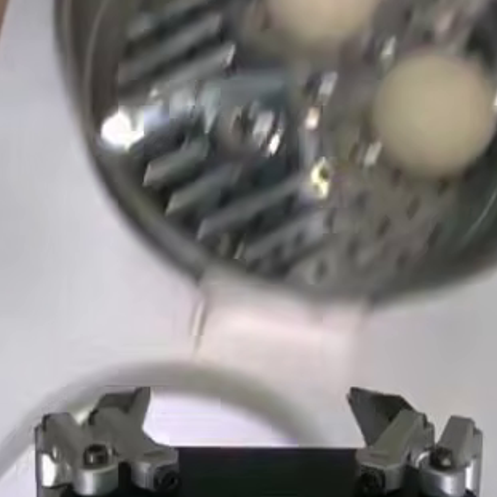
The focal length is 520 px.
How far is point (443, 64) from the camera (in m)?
0.30
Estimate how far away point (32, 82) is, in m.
0.48
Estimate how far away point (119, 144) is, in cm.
32.4
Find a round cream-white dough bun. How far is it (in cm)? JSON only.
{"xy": [435, 115], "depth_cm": 30.7}
